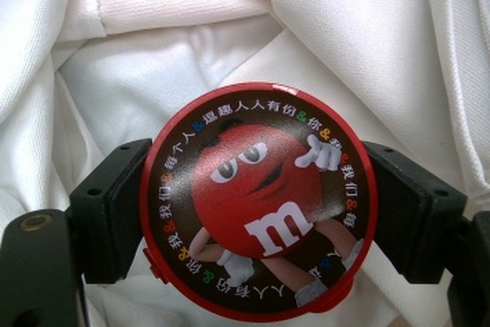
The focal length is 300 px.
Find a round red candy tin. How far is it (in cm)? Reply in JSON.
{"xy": [259, 187], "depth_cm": 7.0}
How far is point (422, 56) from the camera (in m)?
0.127
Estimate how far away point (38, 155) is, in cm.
12.7
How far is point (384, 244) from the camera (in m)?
0.082
